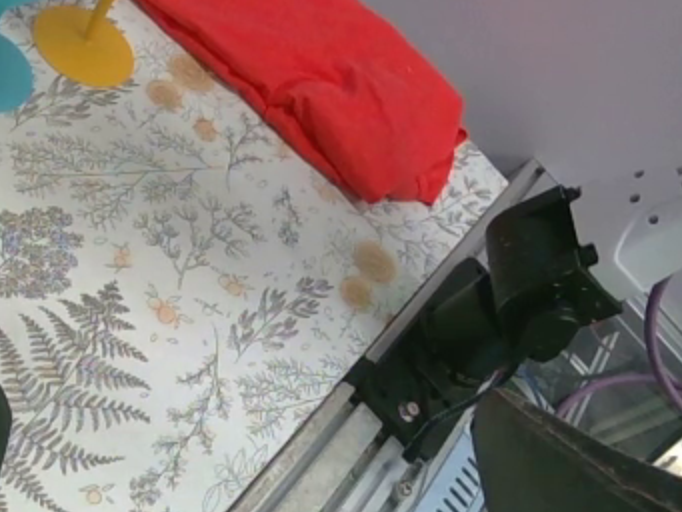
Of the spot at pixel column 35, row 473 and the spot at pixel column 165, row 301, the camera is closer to the spot at pixel column 35, row 473.
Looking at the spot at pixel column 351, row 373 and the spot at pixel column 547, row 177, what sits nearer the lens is the spot at pixel column 351, row 373.
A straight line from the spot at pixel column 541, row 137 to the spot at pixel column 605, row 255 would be 387 mm long.
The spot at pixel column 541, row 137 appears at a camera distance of 834 mm.
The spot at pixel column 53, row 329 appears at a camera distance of 419 mm.
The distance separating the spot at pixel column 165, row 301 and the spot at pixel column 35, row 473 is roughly 139 mm.
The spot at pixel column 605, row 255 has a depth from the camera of 470 mm.
